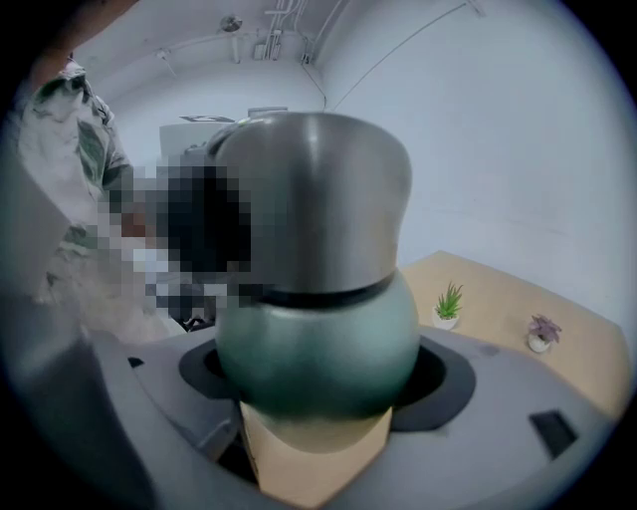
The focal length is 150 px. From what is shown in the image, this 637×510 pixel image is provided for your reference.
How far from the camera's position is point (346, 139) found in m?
0.08

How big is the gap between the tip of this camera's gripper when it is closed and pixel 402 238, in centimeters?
112.7

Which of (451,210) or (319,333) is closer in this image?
(319,333)

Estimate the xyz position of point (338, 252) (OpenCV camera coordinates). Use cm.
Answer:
(1.0, 0.0, 8.3)

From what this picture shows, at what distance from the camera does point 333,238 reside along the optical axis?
0.267 feet

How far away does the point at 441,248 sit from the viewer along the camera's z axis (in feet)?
2.45

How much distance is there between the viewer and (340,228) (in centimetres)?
8.1

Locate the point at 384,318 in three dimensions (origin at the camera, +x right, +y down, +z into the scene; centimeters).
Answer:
(4.0, 4.1, 8.4)

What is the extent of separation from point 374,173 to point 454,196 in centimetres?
88.8

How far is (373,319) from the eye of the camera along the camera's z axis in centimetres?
8.2

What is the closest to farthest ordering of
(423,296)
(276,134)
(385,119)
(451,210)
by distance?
(276,134) < (423,296) < (451,210) < (385,119)

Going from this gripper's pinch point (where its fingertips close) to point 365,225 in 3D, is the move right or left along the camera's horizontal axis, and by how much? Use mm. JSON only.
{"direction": "right", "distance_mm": 34}

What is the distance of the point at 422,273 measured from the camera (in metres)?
0.55

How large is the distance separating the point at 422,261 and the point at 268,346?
30.67 inches

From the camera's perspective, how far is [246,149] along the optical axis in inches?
3.08

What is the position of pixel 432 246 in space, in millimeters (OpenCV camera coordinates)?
(696, -35, 808)

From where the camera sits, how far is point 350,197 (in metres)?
0.08

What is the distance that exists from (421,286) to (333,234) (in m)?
0.55

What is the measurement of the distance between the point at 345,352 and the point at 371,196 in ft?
0.30

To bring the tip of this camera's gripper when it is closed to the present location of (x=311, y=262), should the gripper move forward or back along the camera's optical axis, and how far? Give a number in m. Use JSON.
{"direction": "back", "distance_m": 0.025}

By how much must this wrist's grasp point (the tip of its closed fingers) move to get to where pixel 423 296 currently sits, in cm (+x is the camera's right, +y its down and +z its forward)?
(34.5, 9.2, 32.0)

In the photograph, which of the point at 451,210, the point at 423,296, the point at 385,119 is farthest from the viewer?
the point at 385,119

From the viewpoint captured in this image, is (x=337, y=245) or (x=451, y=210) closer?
(x=337, y=245)

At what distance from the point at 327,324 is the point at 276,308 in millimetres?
30

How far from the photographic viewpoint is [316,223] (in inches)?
3.12

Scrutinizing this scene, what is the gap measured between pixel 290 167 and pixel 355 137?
0.04 metres

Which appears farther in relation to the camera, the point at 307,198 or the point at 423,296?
the point at 423,296
